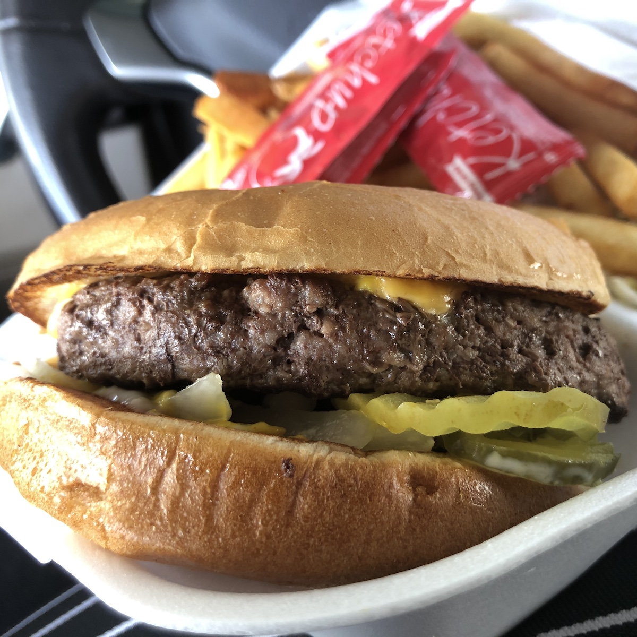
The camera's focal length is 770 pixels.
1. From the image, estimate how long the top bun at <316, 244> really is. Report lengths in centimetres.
It's about 9.8 cm long.
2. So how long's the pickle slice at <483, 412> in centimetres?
4.8 cm or so.
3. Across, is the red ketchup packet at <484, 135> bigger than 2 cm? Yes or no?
Yes
